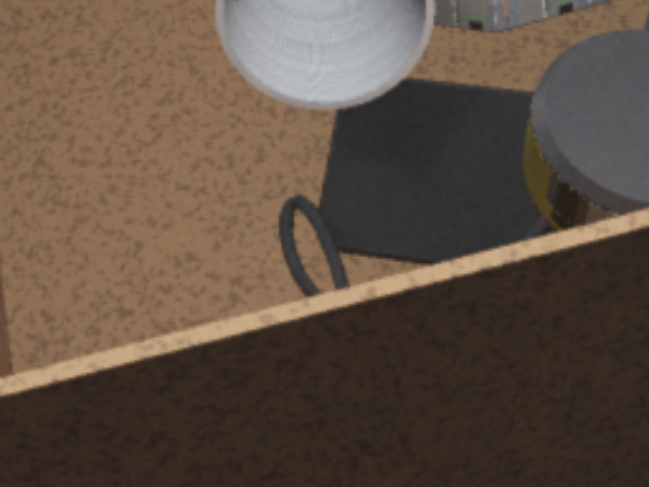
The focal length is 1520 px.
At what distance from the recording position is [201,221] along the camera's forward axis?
2.116 feet

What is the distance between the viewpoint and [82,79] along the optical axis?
0.70 m

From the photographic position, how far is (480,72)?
67.3 centimetres

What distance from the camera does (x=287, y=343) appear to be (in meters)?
0.36

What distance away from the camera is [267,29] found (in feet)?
1.92
